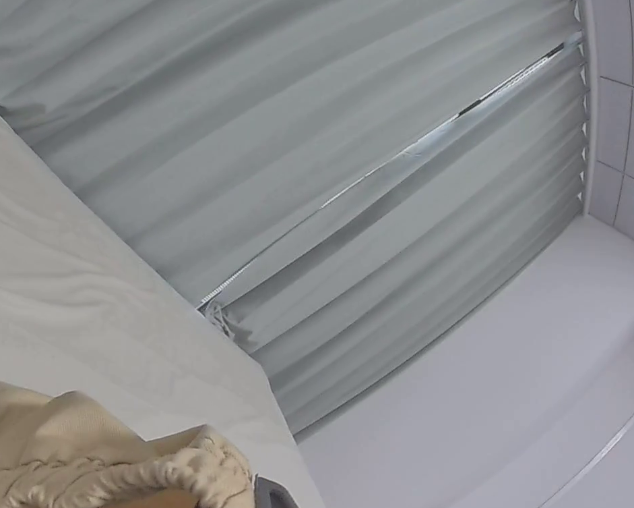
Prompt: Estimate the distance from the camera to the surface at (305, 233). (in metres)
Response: 1.43

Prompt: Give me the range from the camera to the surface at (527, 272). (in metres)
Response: 2.43

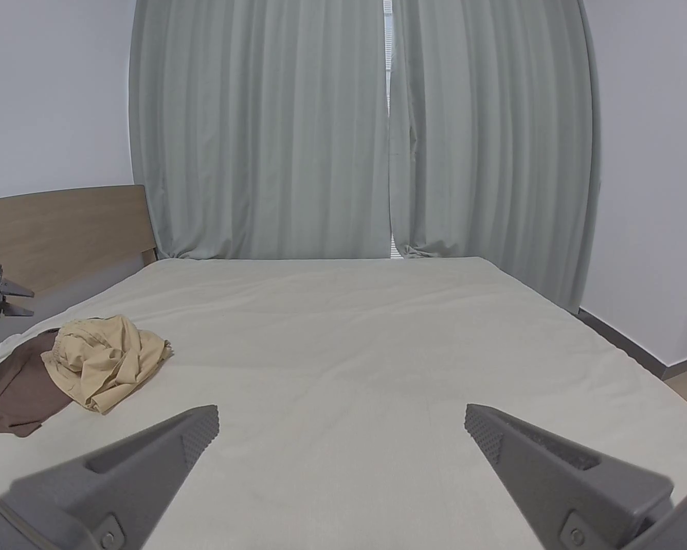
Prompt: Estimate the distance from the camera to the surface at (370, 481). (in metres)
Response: 0.31

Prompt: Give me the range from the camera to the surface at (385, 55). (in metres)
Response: 1.13

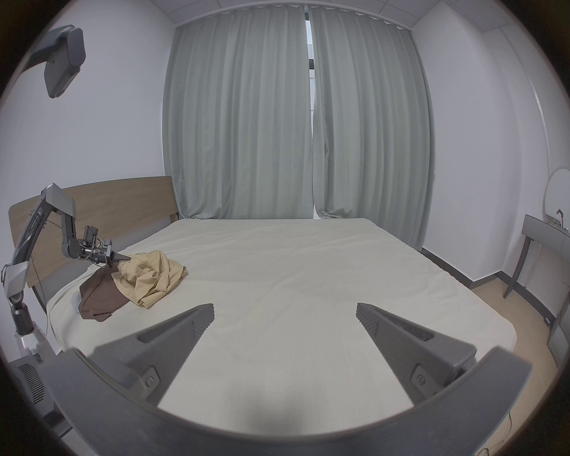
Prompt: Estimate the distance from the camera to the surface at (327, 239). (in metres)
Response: 0.96

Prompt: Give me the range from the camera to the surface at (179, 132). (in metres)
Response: 1.20

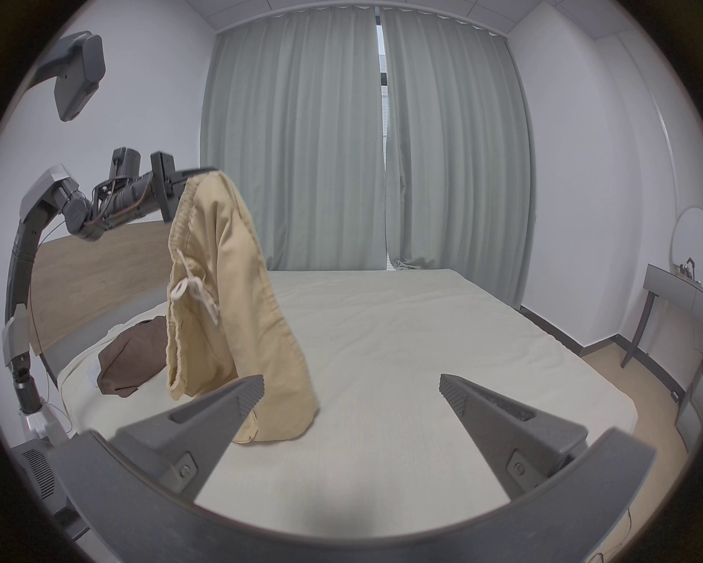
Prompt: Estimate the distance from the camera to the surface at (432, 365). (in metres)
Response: 0.46

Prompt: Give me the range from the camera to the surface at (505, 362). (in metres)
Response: 0.43

